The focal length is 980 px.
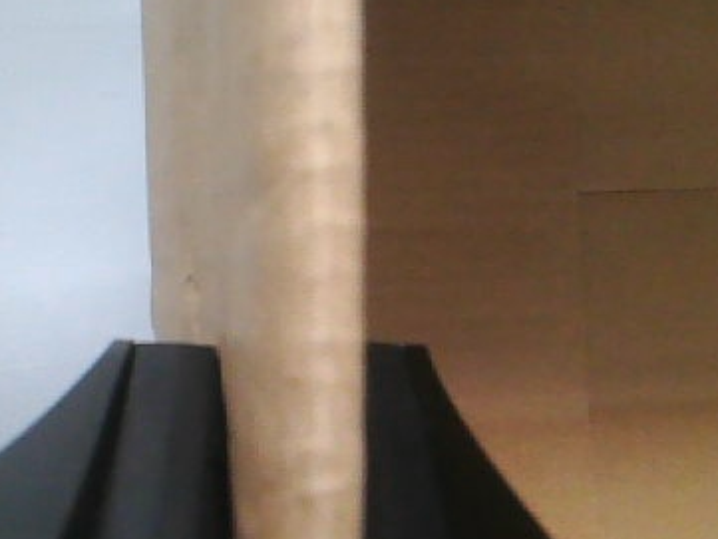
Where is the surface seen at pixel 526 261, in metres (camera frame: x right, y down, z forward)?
(0.057, -0.003, 0.345)

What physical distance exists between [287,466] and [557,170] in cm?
27.8

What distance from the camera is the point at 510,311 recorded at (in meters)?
0.342

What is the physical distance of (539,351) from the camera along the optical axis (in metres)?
0.346

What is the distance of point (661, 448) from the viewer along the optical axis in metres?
0.355

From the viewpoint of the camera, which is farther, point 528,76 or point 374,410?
point 528,76

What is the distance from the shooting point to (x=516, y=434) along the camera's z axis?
342 millimetres

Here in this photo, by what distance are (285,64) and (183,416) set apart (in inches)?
1.46

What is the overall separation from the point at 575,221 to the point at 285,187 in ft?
0.923

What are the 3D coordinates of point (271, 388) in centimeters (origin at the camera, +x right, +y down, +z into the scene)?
(-0.8, 1.0, 8.5)

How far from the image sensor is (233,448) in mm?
93

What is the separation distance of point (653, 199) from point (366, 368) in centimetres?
27.7

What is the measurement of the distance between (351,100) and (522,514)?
0.039 meters

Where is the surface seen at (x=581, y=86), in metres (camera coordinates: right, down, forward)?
(0.077, -0.064, 0.348)

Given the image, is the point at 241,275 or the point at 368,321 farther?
the point at 368,321

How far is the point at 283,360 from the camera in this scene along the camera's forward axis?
0.271 ft

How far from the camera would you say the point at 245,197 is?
0.289 ft

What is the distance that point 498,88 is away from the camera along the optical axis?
1.118 ft

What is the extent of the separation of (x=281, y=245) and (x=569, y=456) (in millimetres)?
286

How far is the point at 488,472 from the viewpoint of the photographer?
0.306 ft

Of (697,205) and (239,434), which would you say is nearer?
(239,434)
